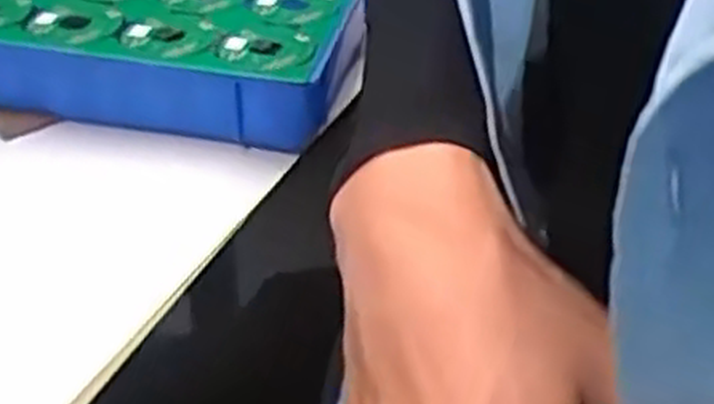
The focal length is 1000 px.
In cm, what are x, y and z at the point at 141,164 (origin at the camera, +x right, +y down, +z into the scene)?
(-10.1, -1.8, 46.8)

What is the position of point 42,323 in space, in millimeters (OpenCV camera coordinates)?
(-137, 53, 439)

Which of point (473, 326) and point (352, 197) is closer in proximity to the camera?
point (473, 326)

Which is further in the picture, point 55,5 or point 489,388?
point 55,5

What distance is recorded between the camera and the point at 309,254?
2.157ft

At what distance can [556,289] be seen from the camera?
0.27 meters

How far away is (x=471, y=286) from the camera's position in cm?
26.4

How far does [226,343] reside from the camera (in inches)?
23.10

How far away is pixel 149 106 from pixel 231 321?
0.21 metres

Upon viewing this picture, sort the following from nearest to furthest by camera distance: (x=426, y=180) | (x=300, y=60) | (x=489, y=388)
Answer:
(x=489, y=388) < (x=426, y=180) < (x=300, y=60)

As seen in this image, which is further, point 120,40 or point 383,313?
point 120,40

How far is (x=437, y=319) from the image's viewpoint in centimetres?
26.3

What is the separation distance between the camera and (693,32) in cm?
14.7

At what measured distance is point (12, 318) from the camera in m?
0.43

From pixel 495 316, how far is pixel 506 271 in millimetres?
14

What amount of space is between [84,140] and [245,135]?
0.08 m

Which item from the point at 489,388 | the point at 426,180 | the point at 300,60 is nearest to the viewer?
the point at 489,388

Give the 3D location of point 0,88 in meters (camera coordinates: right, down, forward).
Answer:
(-0.152, -0.048, 0.428)

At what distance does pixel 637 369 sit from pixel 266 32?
25.7 centimetres

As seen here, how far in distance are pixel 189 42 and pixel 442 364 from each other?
0.698 feet

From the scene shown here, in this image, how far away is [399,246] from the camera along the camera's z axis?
27.5 centimetres

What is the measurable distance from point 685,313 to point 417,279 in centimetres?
8.5

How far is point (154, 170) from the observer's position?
1.555ft
